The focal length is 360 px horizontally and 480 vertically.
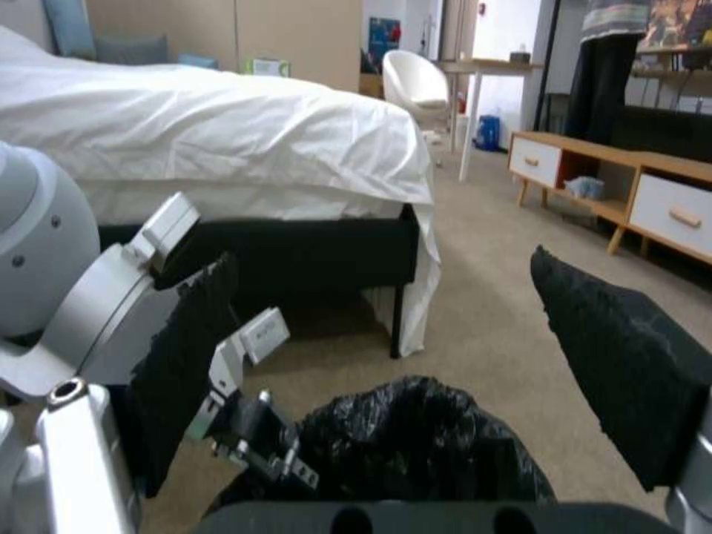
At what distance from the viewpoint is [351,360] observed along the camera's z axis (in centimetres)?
107.2

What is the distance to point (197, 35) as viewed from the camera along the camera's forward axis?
141.18 inches

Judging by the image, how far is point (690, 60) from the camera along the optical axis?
2729 millimetres

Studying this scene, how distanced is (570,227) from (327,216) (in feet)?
6.328

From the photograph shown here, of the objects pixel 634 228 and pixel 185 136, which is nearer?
pixel 185 136

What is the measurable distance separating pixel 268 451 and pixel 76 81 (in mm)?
789

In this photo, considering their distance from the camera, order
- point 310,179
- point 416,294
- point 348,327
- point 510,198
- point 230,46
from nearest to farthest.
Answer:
1. point 310,179
2. point 416,294
3. point 348,327
4. point 510,198
5. point 230,46

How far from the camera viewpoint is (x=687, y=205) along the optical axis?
5.039ft

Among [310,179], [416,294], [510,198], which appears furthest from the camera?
[510,198]

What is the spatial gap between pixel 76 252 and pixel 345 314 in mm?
1029

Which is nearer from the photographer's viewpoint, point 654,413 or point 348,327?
point 654,413

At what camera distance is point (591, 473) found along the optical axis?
31.76 inches

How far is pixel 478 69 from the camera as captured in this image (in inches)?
120.11

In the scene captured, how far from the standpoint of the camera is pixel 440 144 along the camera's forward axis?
4414 millimetres

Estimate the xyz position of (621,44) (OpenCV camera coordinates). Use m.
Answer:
(1.723, -1.106, 2.338)

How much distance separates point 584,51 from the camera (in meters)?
2.578

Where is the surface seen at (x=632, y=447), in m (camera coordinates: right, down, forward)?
(0.063, 0.031, 0.082)

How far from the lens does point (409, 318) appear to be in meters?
1.059

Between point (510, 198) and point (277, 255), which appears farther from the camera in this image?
point (510, 198)

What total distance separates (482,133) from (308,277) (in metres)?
4.128

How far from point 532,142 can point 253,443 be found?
2.581 metres

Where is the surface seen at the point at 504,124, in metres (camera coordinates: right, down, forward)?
(1.750, -1.287, 4.261)

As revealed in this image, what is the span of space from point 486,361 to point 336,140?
0.675 metres
